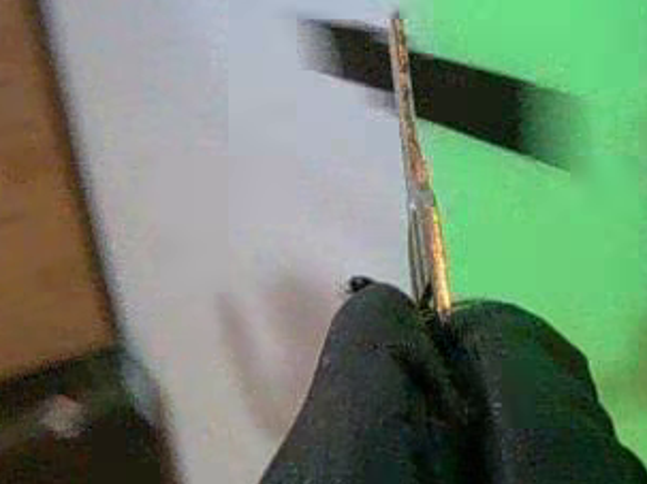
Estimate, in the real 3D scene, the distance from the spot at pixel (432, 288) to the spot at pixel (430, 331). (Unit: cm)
Approximately 1.1 centimeters.
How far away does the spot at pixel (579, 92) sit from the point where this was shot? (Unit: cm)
Approximately 23.8 centimeters.
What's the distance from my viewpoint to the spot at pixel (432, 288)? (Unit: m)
Approximately 0.100 meters.
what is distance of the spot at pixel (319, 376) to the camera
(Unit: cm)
Approximately 8.1 centimeters.
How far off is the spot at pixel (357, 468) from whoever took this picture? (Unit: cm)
Approximately 6.4 centimeters.
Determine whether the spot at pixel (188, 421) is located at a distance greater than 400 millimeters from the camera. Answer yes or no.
Yes.
